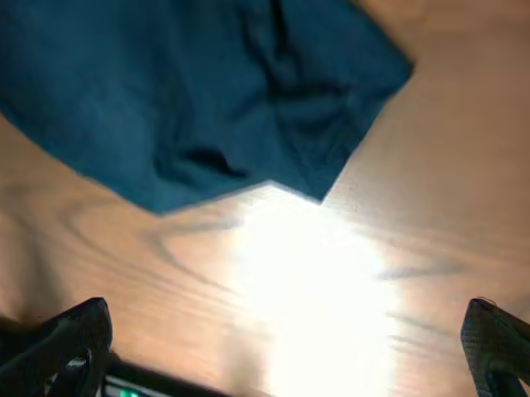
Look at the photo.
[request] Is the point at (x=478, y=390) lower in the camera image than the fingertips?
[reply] yes
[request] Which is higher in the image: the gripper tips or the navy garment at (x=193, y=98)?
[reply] the navy garment at (x=193, y=98)
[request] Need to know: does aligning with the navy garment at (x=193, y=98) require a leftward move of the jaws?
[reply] yes
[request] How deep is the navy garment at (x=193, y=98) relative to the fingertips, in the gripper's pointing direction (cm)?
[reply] 24.1 centimetres
